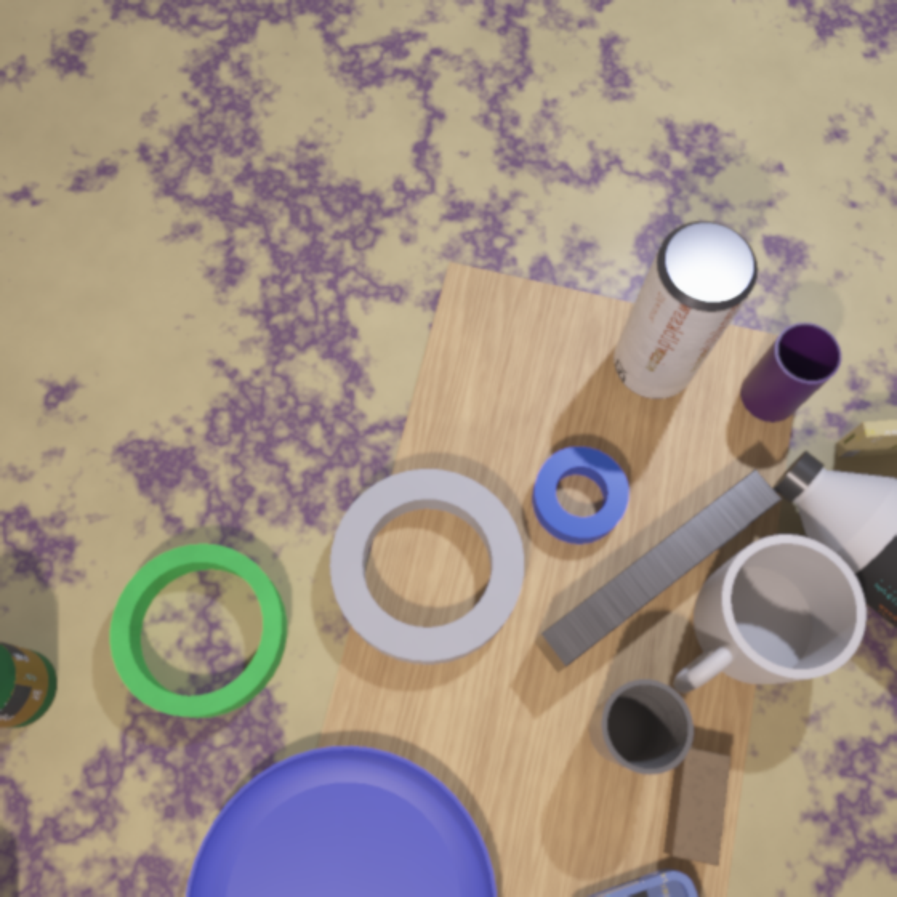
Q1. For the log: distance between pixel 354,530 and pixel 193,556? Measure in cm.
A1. 9.5cm

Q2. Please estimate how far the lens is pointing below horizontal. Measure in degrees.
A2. 72°

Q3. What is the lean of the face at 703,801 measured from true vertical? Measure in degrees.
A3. 90°

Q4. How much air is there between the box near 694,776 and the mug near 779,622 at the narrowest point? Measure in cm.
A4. 3.0cm

